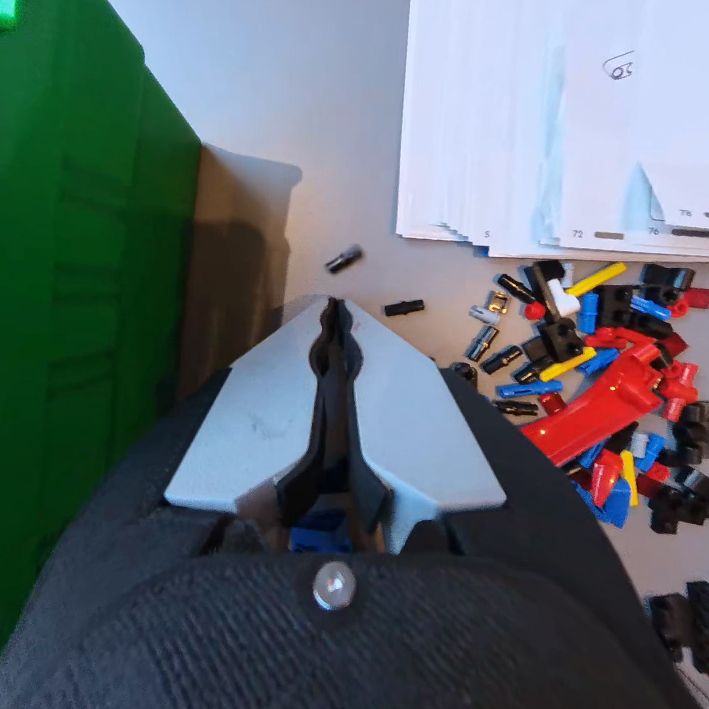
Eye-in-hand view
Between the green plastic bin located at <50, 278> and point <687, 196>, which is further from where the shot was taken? It's point <687, 196>.
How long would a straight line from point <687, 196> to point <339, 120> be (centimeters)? Somewhere around 12.6 cm.
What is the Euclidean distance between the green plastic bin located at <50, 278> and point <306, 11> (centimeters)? I'd say 14.4 cm.
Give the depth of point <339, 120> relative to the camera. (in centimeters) Looks like 14.2 cm.
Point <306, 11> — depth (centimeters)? Its depth is about 13.6 cm.
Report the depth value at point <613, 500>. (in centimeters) Close to 16.0 cm.
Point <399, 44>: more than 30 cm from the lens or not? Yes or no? No.
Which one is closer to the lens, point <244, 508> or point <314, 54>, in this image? Point <244, 508> is nearer.
